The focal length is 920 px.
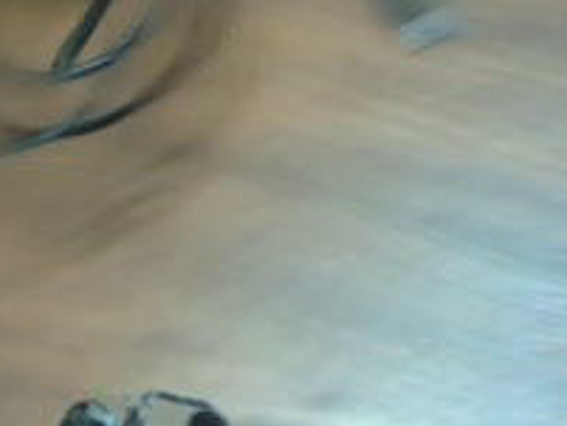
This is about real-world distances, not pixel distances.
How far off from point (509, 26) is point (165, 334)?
201 mm

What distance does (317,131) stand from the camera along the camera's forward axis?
0.412 m

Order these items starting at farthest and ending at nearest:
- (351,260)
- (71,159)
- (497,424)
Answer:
(71,159)
(351,260)
(497,424)

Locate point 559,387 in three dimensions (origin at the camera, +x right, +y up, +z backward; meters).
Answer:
(0.102, -0.064, -0.367)

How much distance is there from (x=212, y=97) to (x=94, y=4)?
0.283ft

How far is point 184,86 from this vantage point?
43.1 centimetres

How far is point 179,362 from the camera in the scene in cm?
39.5

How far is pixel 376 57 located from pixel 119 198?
5.26 inches

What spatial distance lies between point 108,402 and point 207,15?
0.609 ft

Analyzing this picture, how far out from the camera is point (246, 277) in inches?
15.74

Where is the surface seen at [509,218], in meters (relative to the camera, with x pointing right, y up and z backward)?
(0.090, -0.001, -0.387)

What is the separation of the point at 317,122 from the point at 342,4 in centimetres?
6.0

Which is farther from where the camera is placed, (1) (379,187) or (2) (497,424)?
(1) (379,187)

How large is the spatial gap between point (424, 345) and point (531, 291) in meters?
0.047

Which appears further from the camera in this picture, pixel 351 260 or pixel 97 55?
pixel 97 55

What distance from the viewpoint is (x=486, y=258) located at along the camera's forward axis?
0.384 m

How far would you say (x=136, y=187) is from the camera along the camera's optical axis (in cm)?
42.1

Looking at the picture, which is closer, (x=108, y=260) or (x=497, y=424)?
(x=497, y=424)

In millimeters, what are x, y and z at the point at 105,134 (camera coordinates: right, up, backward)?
(-85, 38, -431)

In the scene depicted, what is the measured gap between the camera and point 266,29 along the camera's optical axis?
1.412 feet

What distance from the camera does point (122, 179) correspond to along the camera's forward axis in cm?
42.3

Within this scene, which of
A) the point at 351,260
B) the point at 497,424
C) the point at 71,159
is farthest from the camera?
the point at 71,159

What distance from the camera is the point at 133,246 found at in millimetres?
414
